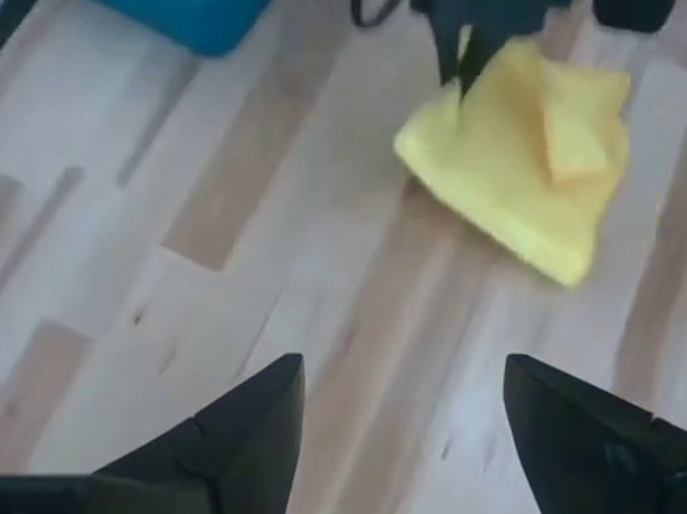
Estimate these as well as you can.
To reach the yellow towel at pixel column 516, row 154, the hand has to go right.
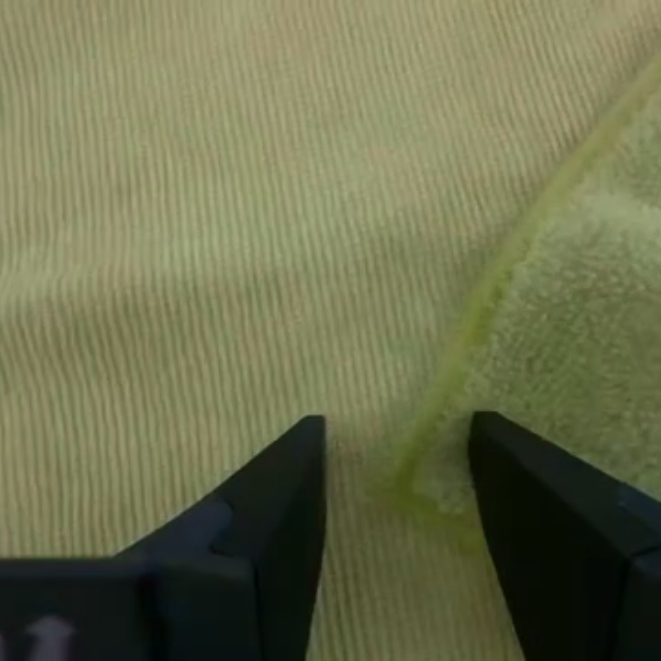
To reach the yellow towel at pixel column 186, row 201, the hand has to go left.
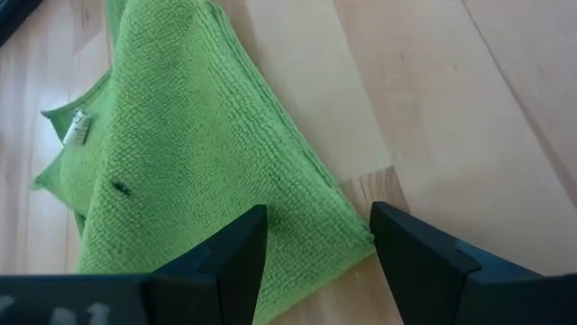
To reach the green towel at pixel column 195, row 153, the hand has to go left.
